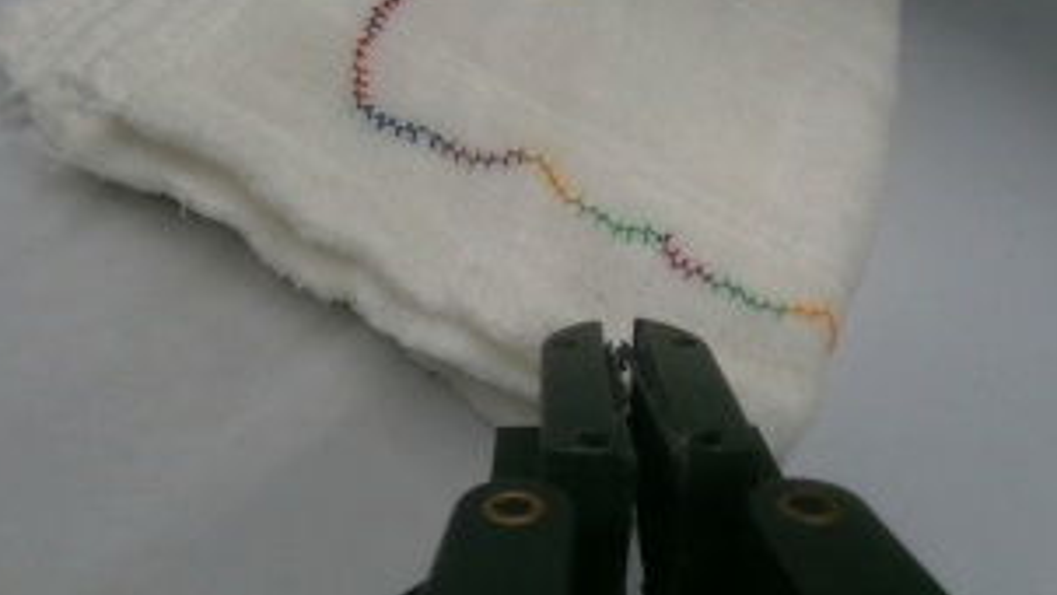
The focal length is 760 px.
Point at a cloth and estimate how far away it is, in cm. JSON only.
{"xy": [526, 124], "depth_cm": 14.3}
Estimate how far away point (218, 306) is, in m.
0.121
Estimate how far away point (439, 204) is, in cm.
13.0
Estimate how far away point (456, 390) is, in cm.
11.9
